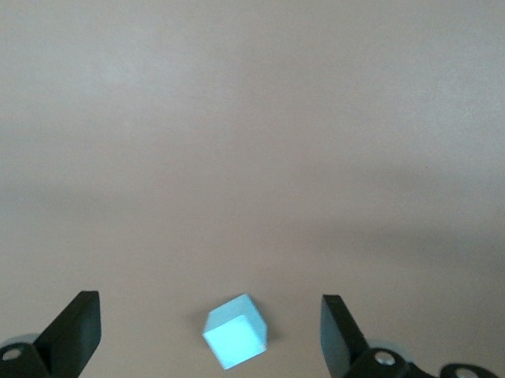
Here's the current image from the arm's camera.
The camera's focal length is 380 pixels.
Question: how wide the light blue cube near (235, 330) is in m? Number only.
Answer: 0.084

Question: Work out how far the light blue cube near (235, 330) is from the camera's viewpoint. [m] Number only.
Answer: 0.484

